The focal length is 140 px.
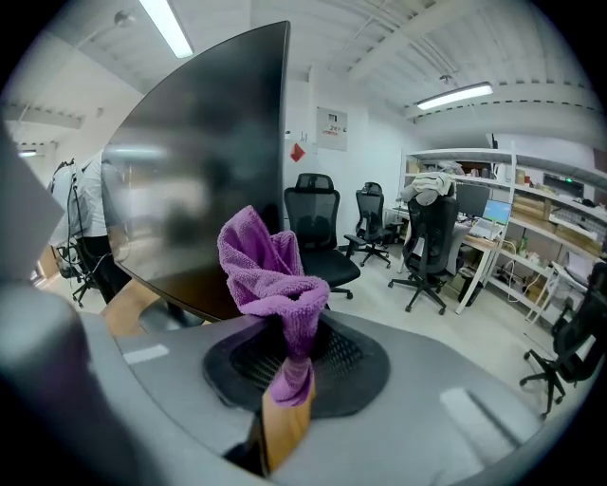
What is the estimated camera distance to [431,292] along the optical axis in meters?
1.050

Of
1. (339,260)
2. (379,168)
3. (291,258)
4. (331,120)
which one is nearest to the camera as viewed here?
(291,258)

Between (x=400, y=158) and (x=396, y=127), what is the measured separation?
58.2cm

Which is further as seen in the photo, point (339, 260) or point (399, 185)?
point (399, 185)

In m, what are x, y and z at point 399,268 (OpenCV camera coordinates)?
(1.195, 0.360, 1.561)

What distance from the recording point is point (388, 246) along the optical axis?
2.261 meters

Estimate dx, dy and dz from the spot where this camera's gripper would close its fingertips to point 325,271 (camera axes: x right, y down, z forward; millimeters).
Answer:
(160, 166, 855)

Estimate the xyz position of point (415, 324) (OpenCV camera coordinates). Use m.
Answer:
(0.928, 0.702, 0.895)

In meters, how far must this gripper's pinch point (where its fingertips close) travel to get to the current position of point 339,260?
1.027

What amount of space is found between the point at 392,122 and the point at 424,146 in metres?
1.076

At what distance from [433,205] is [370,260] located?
3.887 ft

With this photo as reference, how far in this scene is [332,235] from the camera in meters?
1.264

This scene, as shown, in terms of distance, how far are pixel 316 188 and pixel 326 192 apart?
3.81 inches

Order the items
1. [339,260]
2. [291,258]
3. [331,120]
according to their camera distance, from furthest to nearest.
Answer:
[331,120], [339,260], [291,258]

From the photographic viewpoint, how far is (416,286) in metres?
1.170

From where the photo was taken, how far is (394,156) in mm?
2044

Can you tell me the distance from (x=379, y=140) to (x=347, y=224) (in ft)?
4.846

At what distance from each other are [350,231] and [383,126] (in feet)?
6.076

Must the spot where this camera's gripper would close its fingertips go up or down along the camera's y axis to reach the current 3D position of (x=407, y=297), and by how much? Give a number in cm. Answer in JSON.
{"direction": "down", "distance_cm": 52.6}

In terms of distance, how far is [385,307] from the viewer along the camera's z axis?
110.3cm

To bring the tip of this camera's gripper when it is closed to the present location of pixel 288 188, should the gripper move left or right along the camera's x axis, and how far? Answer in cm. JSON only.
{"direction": "left", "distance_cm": 11.2}

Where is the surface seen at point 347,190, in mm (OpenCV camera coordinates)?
(615, -683, 1888)

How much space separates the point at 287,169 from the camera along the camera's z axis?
1291mm

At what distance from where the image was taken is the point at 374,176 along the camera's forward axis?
1.983 m

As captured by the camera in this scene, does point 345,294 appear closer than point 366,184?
Yes

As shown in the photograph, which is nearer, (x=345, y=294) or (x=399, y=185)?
(x=345, y=294)

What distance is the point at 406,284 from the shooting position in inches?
48.42
